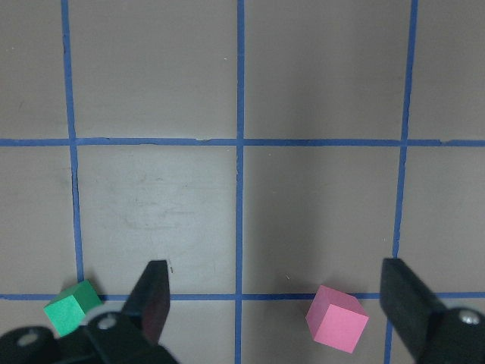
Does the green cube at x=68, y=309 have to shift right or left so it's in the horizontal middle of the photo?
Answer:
right
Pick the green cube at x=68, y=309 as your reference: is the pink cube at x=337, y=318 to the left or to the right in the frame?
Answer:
right
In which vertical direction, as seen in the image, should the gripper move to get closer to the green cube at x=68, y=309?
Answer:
down
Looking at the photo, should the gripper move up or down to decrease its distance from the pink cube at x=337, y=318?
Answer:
down
